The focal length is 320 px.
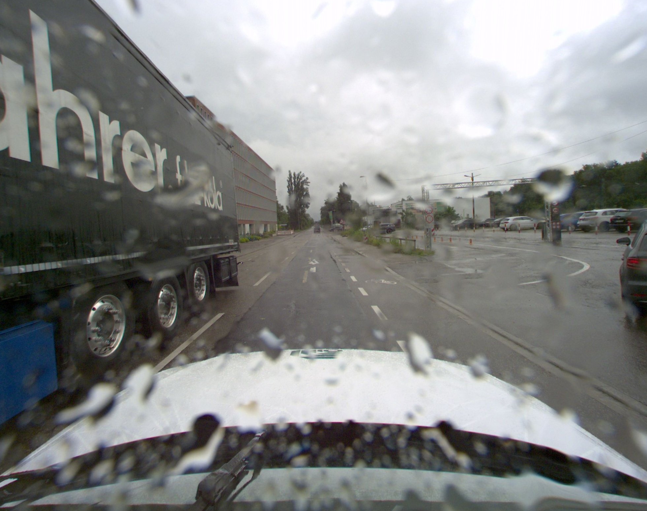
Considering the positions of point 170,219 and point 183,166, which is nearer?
point 170,219

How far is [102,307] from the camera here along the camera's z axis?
3.06 m

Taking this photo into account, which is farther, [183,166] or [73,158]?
[183,166]

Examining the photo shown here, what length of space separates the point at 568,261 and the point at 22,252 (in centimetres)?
1287

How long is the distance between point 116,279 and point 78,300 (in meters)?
0.38

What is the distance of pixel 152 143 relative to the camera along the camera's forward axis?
407 cm

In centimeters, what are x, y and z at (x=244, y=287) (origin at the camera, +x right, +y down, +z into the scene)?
(-203, 81, 820)

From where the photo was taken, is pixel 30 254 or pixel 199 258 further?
pixel 199 258

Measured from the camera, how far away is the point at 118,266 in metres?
2.94

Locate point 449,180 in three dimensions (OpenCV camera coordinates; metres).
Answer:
(6.42, -3.84, 16.44)

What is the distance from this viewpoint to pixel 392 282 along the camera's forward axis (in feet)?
30.1

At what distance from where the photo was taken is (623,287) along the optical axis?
4.69 metres

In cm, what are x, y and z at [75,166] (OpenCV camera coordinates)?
(-218, -76, 267)

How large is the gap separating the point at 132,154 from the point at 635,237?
657 cm

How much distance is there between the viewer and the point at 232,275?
8.99 metres

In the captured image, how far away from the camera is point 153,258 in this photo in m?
3.89

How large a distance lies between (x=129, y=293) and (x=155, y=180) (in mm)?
1509

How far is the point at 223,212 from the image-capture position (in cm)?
728

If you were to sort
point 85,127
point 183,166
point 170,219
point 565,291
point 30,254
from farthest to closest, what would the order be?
point 565,291 > point 183,166 > point 170,219 > point 85,127 > point 30,254

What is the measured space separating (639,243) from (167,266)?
6.27 metres

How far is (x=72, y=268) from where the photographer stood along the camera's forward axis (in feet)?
8.54

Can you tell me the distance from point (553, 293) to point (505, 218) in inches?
1275

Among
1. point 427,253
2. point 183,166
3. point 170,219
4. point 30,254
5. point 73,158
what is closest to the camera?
point 30,254
